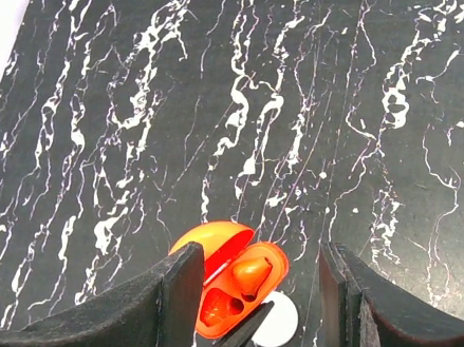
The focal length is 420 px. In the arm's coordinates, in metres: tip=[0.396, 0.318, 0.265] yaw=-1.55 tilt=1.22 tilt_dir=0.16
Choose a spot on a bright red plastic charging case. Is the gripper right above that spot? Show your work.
Bright red plastic charging case: pixel (243, 272)
Going straight down, the gripper lands at: (282, 261)
Offset right in the picture ≈ -0.015 m
Offset up in the picture ≈ -0.004 m
Picture right, in the arm's axes = (cos(yaw), sin(yaw)) = (cos(-1.55), sin(-1.55)) = (0.021, -1.000)
Picture up, in the arm's axes = (-sin(yaw), cos(yaw)) = (1.000, 0.021)
Move = offset right * picture right + offset up * picture up = -0.015 * (0.021, -1.000) + (-0.004) * (1.000, 0.021) = (-0.004, 0.015) m
Goal = tip + move = (0.396, 0.318) + (-0.004, 0.015) = (0.392, 0.333) m
Length of the move = sqrt((-0.004)^2 + 0.015^2) = 0.016 m
Lined up (within 0.02 m)? 0.016 < 0.02, so yes
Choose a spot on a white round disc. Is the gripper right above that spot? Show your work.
White round disc: pixel (278, 326)
Going straight down, the gripper lands at: (282, 261)
Offset right in the picture ≈ -0.074 m
Offset up in the picture ≈ -0.019 m
Picture right, in the arm's axes = (cos(yaw), sin(yaw)) = (cos(-1.55), sin(-1.55)) = (0.021, -1.000)
Picture up, in the arm's axes = (-sin(yaw), cos(yaw)) = (1.000, 0.021)
Move = offset right * picture right + offset up * picture up = -0.074 * (0.021, -1.000) + (-0.019) * (1.000, 0.021) = (-0.021, 0.074) m
Goal = tip + move = (0.396, 0.318) + (-0.021, 0.074) = (0.375, 0.392) m
Length of the move = sqrt((-0.021)^2 + 0.074^2) = 0.077 m
Lined up (within 0.02 m)? 0.077 >= 0.02, so no
